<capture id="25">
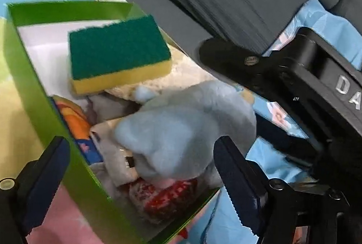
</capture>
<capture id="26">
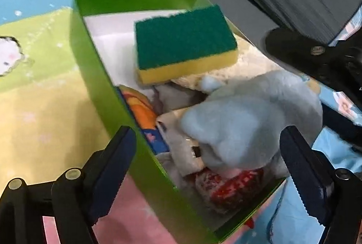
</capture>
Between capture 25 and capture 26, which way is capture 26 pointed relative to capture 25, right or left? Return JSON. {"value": "left"}
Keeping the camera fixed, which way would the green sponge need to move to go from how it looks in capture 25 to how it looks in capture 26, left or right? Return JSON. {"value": "right"}
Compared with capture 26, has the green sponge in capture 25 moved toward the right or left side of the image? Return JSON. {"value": "left"}
